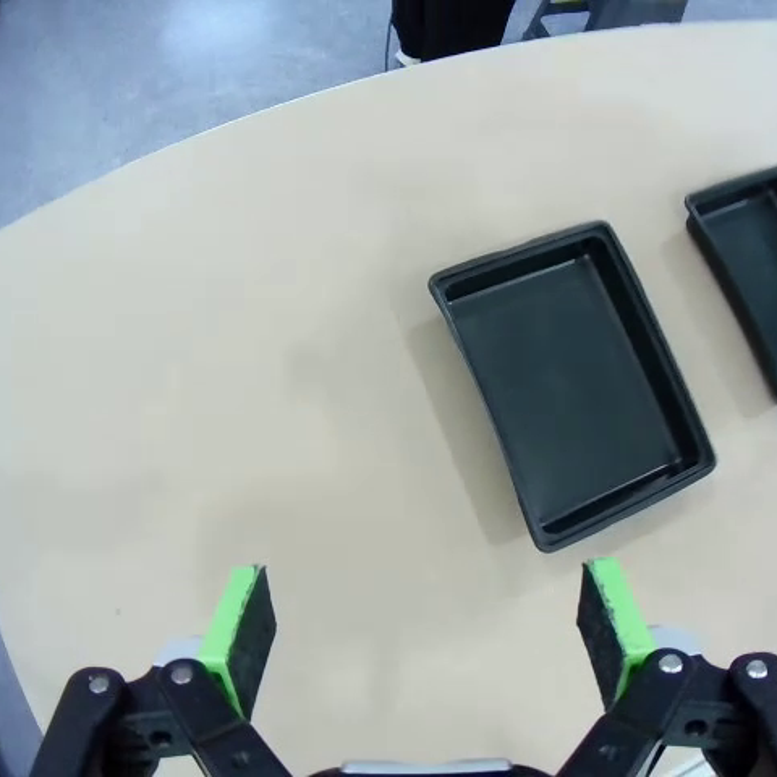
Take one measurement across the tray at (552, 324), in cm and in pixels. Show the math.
Real size ≈ 19.0 cm
Edges: (520, 246), (630, 514)
Size in the image = √((630 − 520)² + (514 − 246)²) = 290 px
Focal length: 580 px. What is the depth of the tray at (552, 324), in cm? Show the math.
Distance = focal length × real size ÷ size in the image = 580 × 19.0 ÷ 290 = 38.0 cm
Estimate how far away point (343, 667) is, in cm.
35.0
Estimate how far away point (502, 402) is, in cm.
38.5
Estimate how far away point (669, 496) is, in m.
0.355
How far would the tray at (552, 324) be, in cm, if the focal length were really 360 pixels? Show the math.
Distance = focal length × real size ÷ size in the image = 360 × 19.0 ÷ 290 = 23.6 cm
